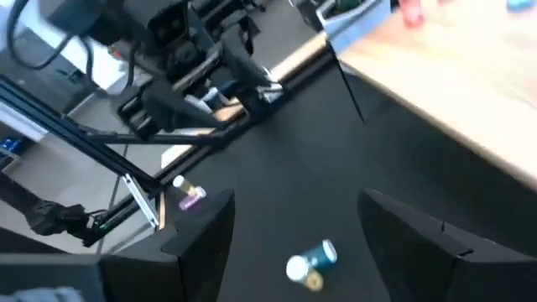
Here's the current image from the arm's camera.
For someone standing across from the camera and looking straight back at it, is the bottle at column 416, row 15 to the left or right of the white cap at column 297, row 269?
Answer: left
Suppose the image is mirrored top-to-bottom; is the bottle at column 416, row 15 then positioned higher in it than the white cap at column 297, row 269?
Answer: no
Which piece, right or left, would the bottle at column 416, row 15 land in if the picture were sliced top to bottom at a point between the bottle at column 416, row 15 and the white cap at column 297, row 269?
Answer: right
